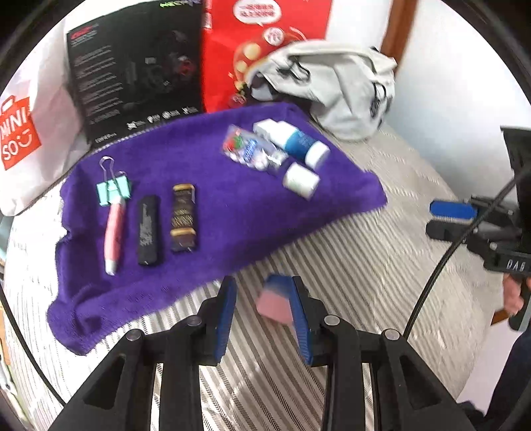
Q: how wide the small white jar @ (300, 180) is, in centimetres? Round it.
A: 4cm
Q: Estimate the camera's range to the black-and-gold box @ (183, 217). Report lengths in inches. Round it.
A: 7in
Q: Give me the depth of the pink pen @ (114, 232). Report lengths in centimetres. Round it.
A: 16cm
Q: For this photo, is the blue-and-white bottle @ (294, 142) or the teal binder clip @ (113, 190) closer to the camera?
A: The teal binder clip
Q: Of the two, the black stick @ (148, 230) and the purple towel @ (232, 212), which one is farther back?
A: The purple towel
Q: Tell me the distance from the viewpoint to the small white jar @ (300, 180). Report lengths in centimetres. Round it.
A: 21cm
